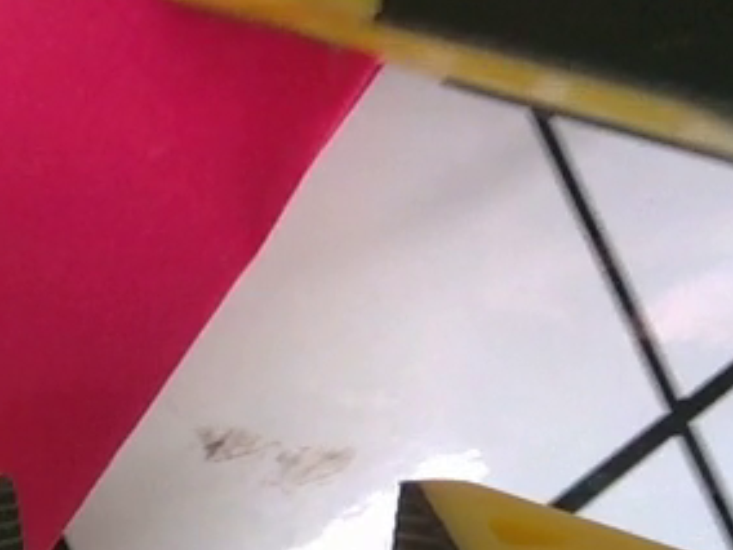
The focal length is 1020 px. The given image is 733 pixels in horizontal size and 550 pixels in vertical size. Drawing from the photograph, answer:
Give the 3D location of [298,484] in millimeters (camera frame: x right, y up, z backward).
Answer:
(-10, -29, -146)

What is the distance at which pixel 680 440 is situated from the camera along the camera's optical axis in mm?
184

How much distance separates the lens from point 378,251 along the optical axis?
156 mm

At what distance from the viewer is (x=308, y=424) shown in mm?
148

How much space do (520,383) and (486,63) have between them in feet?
0.293

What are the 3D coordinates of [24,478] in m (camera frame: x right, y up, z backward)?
(-0.043, -0.026, -0.126)

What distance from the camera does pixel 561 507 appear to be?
170mm

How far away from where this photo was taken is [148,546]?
13.4cm

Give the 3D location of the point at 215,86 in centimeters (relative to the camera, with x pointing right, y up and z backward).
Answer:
(-2.1, 2.7, -14.3)

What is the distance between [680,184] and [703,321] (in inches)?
0.94

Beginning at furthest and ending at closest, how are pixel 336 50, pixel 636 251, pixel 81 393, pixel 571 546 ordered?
pixel 636 251 → pixel 336 50 → pixel 81 393 → pixel 571 546

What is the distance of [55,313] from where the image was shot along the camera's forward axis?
12.9 cm

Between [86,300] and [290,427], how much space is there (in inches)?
1.35

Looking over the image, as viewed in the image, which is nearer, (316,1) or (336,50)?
(316,1)

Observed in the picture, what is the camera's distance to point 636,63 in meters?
0.073

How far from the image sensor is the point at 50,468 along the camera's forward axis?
12.7 centimetres

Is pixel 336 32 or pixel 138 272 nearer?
pixel 336 32

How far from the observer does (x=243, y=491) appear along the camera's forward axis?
14.2 centimetres

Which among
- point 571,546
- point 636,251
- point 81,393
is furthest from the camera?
point 636,251

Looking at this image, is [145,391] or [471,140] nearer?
[145,391]

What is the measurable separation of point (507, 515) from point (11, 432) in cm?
6.7
